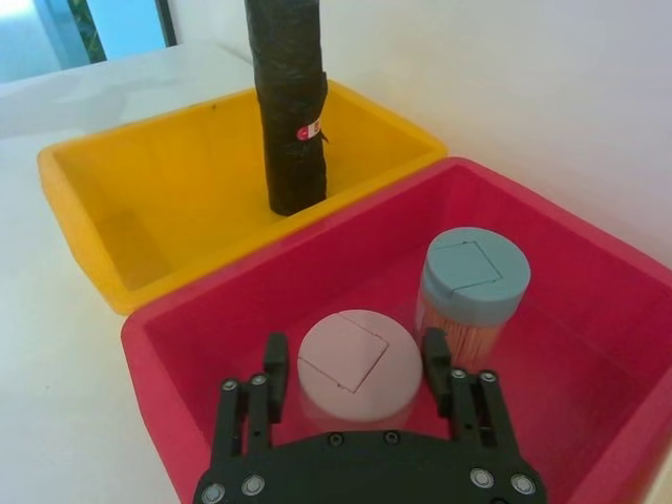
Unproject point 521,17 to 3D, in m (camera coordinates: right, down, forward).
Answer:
(0.119, -0.148, 0.258)

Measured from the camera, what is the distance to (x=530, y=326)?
0.264 meters

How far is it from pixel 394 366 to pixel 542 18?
0.762 ft

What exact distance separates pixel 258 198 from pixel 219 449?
26.1 centimetres

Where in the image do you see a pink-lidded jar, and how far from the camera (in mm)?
[357,368], 157 mm

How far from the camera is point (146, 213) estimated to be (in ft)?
1.165

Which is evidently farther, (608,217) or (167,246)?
(167,246)

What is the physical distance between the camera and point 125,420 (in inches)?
8.87

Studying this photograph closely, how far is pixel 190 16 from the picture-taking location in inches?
25.88

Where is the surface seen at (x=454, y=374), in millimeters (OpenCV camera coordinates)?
(44, 44, 150)

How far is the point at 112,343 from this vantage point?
0.839ft

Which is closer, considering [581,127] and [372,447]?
[372,447]

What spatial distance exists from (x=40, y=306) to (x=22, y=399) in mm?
67

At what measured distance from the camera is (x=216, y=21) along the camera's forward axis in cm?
60.6

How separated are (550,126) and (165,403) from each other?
10.97 inches

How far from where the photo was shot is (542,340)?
25.6 centimetres

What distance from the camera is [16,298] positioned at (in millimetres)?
283

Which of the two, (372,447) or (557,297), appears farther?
(557,297)
